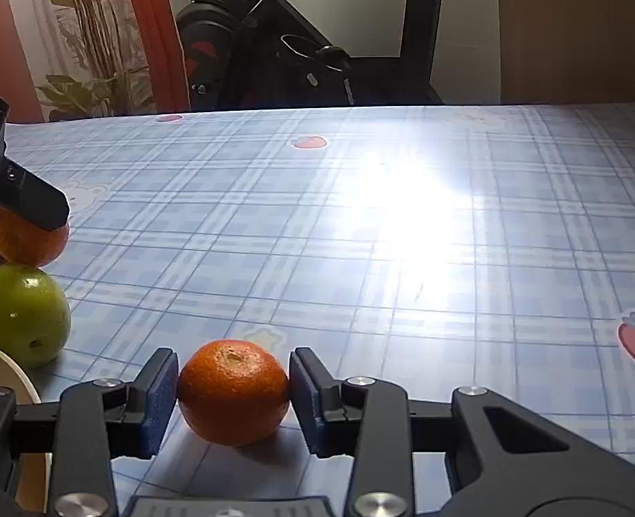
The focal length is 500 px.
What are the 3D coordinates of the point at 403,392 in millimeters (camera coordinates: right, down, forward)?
(17, 26, 96)

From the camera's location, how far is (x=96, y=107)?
102.5 centimetres

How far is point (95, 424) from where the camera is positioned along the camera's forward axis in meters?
0.075

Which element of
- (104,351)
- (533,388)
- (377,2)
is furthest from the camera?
(377,2)

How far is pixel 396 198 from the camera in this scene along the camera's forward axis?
293 millimetres

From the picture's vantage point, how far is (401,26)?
46.95 inches

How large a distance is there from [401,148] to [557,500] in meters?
0.317

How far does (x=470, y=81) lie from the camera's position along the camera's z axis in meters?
1.157

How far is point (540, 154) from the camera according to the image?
323mm

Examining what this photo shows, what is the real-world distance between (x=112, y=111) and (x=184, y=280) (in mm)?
966

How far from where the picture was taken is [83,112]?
1006 mm

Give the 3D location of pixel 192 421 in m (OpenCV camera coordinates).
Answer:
(-0.034, 0.046, 0.134)

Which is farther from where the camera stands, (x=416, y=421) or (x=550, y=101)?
(x=550, y=101)

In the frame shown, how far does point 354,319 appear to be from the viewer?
21.3 centimetres

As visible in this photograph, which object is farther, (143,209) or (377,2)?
(377,2)

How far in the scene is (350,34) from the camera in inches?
50.02

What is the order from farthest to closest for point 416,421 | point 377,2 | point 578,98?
point 377,2 > point 578,98 > point 416,421

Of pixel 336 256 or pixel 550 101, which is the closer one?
pixel 336 256

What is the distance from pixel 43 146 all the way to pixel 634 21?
61.3 cm

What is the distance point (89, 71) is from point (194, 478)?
1060 mm

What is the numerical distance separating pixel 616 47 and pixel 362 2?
937 mm

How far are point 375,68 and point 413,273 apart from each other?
32.99 inches

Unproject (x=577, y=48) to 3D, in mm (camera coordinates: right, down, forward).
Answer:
(276, -205, 443)
